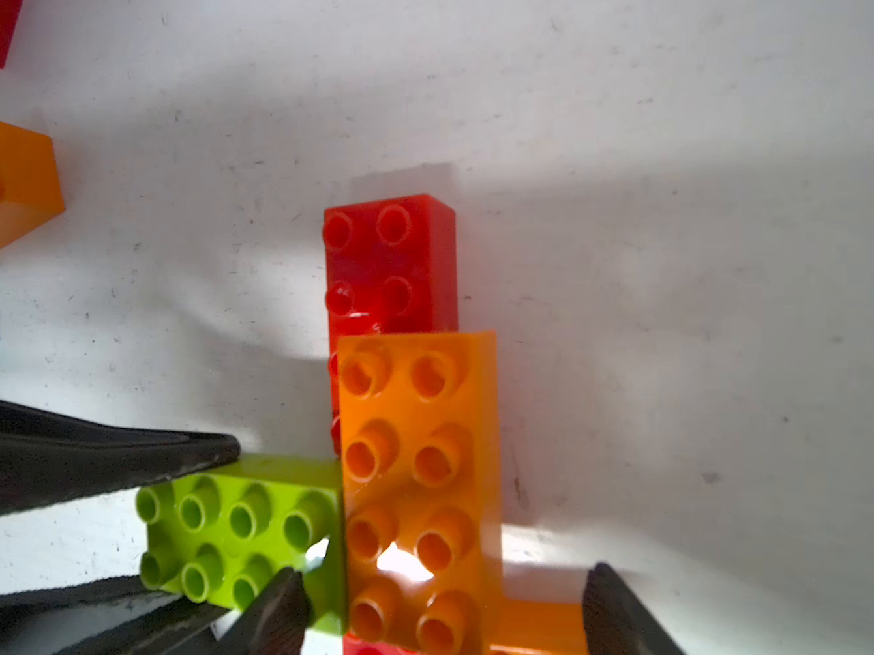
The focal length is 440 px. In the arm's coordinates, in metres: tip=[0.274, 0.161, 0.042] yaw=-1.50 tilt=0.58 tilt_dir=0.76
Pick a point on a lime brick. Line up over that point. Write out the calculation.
Lime brick: at (238, 528)
Where the gripper would land: (449, 587)
Offset right in the image ≈ -0.051 m
Offset up in the image ≈ 0.008 m
Image right, in the arm's axes = (cos(yaw), sin(yaw)) = (cos(-1.50), sin(-1.50)) = (0.071, -0.997)
Image up, in the arm's axes = (-sin(yaw), cos(yaw)) = (0.997, 0.071)
Move = offset right · image right + offset up · image up = -0.051 · (0.071, -0.997) + 0.008 · (0.997, 0.071) = (0.004, 0.051) m
Goal = tip + move = (0.274, 0.161) + (0.004, 0.051) = (0.278, 0.212) m
Length of the move = √(0.004² + 0.051²) = 0.051 m
Lined up already (within 0.02 m)? 0.051 ≥ 0.02, so no
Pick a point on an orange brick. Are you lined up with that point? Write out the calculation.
Orange brick: at (421, 459)
Where the gripper would land: (449, 587)
Offset right in the image ≈ -0.003 m
Offset up in the image ≈ 0.028 m
Image right, in the arm's axes = (cos(yaw), sin(yaw)) = (cos(-1.50), sin(-1.50)) = (0.071, -0.997)
Image up, in the arm's axes = (-sin(yaw), cos(yaw)) = (0.997, 0.071)
Move = offset right · image right + offset up · image up = -0.003 · (0.071, -0.997) + 0.028 · (0.997, 0.071) = (0.028, 0.005) m
Goal = tip + move = (0.274, 0.161) + (0.028, 0.005) = (0.302, 0.166) m
Length of the move = √(0.028² + 0.005²) = 0.028 m
Lined up (within 0.02 m)? 0.028 ≥ 0.02, so no
